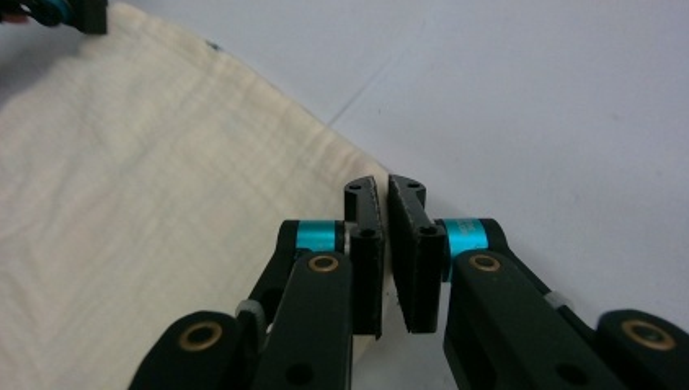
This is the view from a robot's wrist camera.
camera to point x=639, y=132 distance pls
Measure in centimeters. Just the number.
11.7
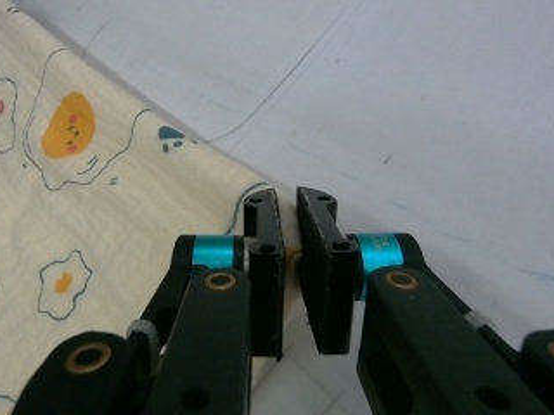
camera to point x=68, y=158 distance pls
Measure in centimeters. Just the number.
18.0
